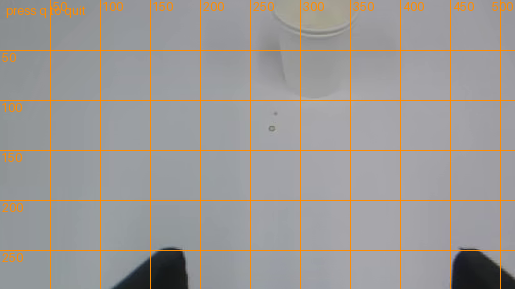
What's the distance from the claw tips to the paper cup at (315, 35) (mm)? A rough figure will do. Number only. 326
